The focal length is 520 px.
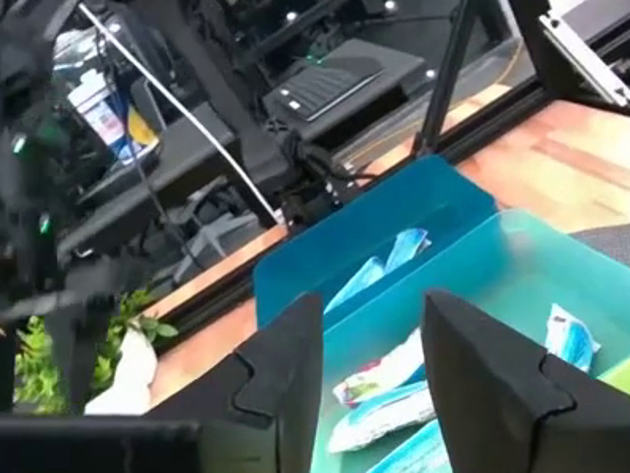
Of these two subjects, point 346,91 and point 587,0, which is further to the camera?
point 587,0

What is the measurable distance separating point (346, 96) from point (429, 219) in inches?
19.19

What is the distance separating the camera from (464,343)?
8.6 cm

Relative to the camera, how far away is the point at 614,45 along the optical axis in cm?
69.9

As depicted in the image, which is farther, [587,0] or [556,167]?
[587,0]

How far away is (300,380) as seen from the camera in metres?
0.08

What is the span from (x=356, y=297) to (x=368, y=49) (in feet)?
2.96

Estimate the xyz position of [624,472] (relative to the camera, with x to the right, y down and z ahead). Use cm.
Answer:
(3.1, 2.4, 5.1)

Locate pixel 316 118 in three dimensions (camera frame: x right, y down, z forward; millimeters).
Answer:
(3, -233, 1010)

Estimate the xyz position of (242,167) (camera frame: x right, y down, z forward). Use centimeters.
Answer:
(-9.4, -9.0, 66.8)

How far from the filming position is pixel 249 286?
73.2cm

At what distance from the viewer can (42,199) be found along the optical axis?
0.37 metres

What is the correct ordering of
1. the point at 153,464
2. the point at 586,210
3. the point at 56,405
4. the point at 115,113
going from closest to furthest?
the point at 153,464 → the point at 586,210 → the point at 56,405 → the point at 115,113

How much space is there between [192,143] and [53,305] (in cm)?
76.7

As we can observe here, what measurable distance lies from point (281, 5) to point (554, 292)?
324.1cm

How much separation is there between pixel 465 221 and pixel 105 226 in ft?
2.32

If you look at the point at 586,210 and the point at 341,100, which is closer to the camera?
the point at 586,210

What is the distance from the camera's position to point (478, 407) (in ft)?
0.27

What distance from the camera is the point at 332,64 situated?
49.08 inches

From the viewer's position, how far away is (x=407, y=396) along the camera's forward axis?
15.22 inches

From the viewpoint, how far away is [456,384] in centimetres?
9.0

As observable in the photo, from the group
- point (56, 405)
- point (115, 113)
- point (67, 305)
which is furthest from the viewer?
point (115, 113)

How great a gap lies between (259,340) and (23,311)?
1.096 feet
